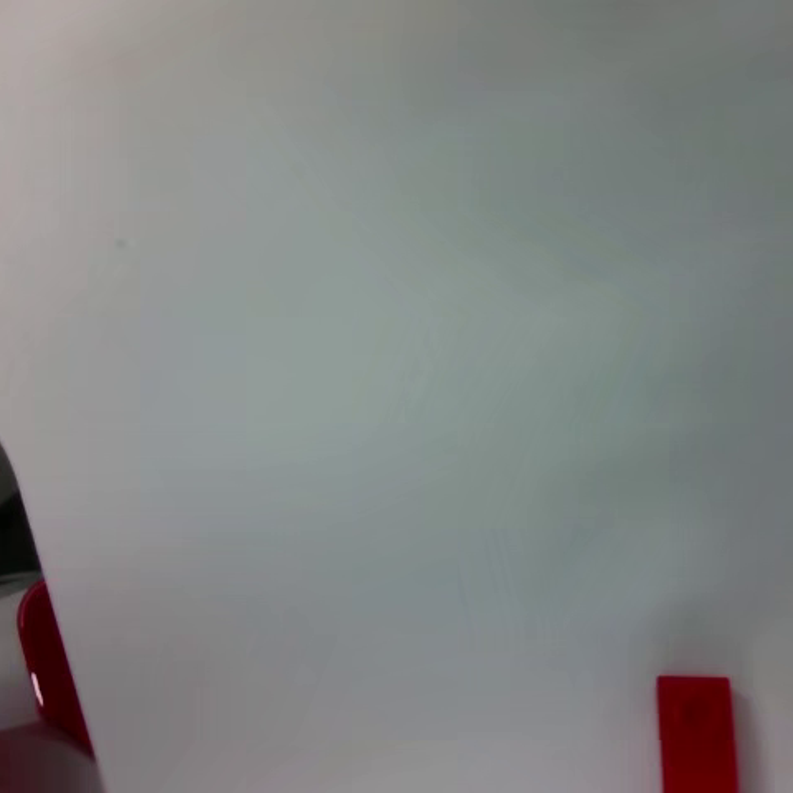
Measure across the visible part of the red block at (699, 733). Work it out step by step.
Real size: about 1.6 cm
Endpoints: (659, 736), (734, 732)
Size in pixels = sqrt((734 - 659)^2 + (736 - 732)^2) = 75 px
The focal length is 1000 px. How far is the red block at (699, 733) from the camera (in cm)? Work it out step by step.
Distance = focal length * real size / size in pixels = 1000 * 1.6 / 75 = 21.3 cm
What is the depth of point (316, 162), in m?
0.255
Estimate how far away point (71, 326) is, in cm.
25.8
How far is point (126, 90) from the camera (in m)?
0.267
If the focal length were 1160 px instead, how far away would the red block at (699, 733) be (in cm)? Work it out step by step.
Distance = focal length * real size / size in pixels = 1160 * 1.6 / 75 = 24.7 cm
